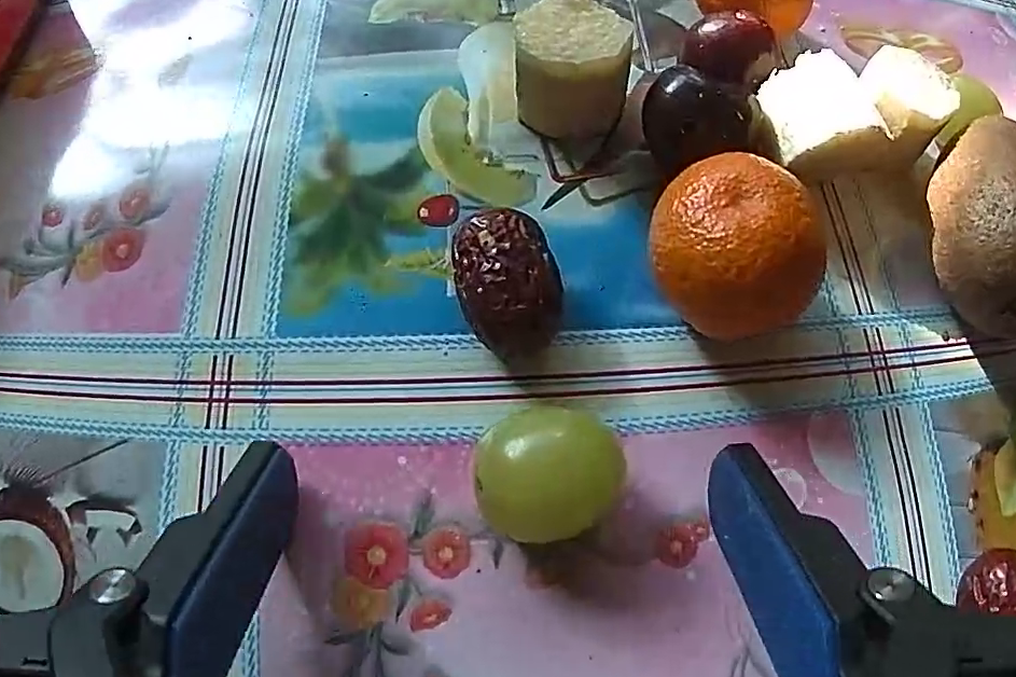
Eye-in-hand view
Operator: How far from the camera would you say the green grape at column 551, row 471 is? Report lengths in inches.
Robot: The green grape at column 551, row 471 sits about 4.1in away.
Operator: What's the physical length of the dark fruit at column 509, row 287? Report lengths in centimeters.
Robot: That's around 2.9cm.
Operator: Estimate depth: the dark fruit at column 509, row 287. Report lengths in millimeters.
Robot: 123mm, roughly.
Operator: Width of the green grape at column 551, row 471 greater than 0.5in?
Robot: yes
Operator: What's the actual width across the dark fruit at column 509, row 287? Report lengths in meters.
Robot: I'd say 0.020m.
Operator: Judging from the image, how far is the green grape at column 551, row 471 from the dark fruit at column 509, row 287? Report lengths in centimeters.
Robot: About 3.6cm.
